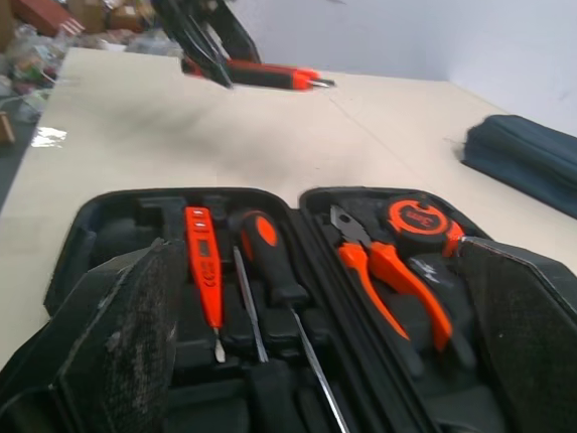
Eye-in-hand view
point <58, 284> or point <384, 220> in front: Point <58, 284>.
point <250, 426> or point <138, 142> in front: Point <250, 426>.
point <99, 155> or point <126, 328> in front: Point <126, 328>.
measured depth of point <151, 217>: 27.0 cm.
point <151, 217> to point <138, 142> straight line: 14.2 cm.
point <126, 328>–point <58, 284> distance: 16.4 cm.
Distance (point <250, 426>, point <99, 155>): 28.0 cm.
